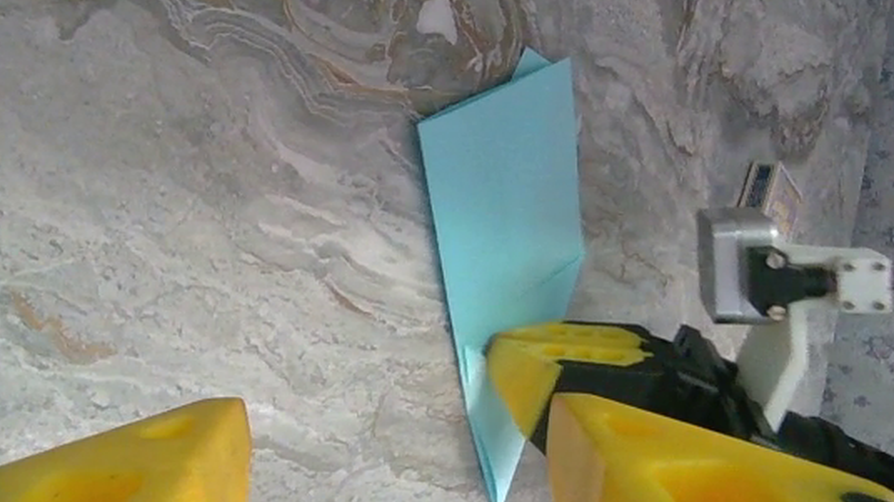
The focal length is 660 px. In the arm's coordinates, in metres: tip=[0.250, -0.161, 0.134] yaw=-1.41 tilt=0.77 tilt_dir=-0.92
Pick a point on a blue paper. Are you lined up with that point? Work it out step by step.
Blue paper: pixel (499, 150)
Going straight down, the gripper lands at: (116, 272)
Gap right in the image ≈ 0.159 m
Gap up in the image ≈ 0.028 m
Image right, in the arm's axes = (cos(yaw), sin(yaw)) = (cos(-1.41), sin(-1.41)) = (0.160, -0.987)
Image up, in the arm's axes = (-sin(yaw), cos(yaw)) = (0.987, 0.160)
Move = gap right * image right + gap up * image up = 0.159 * (0.160, -0.987) + 0.028 * (0.987, 0.160) = (0.053, -0.152) m
New position = tip + move = (0.250, -0.161) + (0.053, -0.152) = (0.303, -0.313) m
Length of the move = sqrt(0.053^2 + (-0.152)^2) = 0.161 m
Lined up (within 0.02 m)? 0.161 >= 0.02, so no
